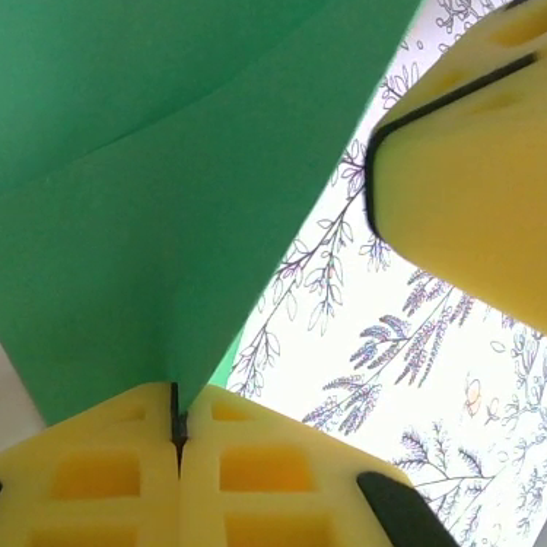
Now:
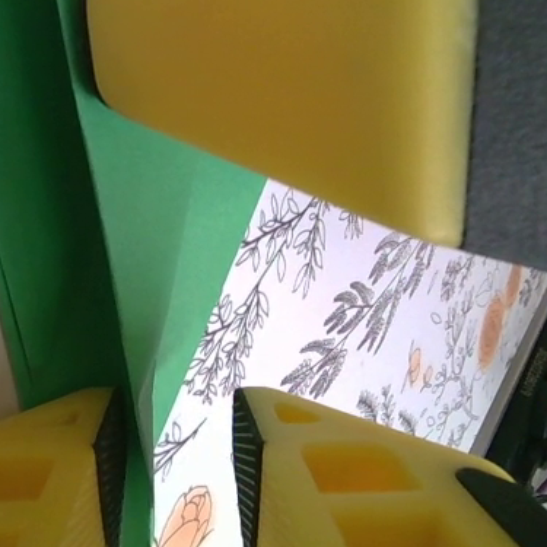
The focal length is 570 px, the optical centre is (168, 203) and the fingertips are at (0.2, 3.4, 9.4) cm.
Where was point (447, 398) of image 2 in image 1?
[523, 432]
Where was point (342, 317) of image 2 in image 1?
[372, 352]
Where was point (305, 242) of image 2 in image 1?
[319, 280]
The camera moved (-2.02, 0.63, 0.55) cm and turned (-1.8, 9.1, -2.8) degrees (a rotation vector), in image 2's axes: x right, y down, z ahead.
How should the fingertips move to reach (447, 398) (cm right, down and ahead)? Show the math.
Match in image 1: (523, 432)
Lens distortion: small
Corrected for the turn = (523, 432) rotated by (1.8, -9.1, 2.8) degrees = (395, 408)
Shift in x = 395 − 447 = -52 px
Pixels from centre = 395 − 168 = 227 px
Depth = (focal length × move right − pixels from centre × move ahead) / shift = (570 × (-2.02) − 227 × 0.55) / (-52) = (-1151.4 − 124.85) / (-52) = -1276.25 / (-52) = 24.5 cm
Right of the camera ≈ 12.2 cm
Down from the camera ≈ 8.5 cm
From the fingertips = (right, down, depth) − fingertips = (12.2, 8.5, 24.5) − (0.2, 3.4, 9.4) = (12.0, 5.1, 15.1) cm
Is that point where the fingertips would close? no
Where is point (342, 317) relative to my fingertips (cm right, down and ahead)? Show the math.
Match in image 1: (372, 352)
Lens distortion: small
Corrected for the turn = (372, 352) rotated by (1.8, -9.1, 2.8) degrees = (267, 334)
Shift in x = 267 − 342 = -75 px
Pixels from centre = 267 − 168 = 99 px
Depth = (focal length × move right − pixels from centre × move ahead) / shift = (570 × (-2.02) − 99 × 0.55) / (-75) = (-1151.4 − 54.45) / (-75) = -1205.85 / (-75) = 16.1 cm
Right of the camera = (x − centre x) × depth / focal length = (342 − 168) × 16.1 / 570 = 4.9 cm
Down from the camera = (y − centre y) × depth / focal length = (317 − 203) × 16.1 / 570 = 3.2 cm
From the fingertips = (right, down, depth) − fingertips = (4.9, 3.2, 16.1) − (0.2, 3.4, 9.4) = (4.7, -0.2, 6.7) cm
Is that point where the fingertips would close? no
